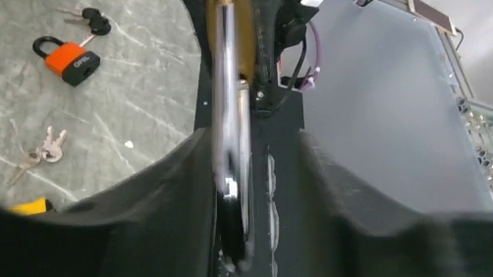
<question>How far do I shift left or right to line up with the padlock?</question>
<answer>22.3 centimeters left</answer>
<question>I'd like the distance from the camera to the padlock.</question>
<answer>43.5 centimeters</answer>
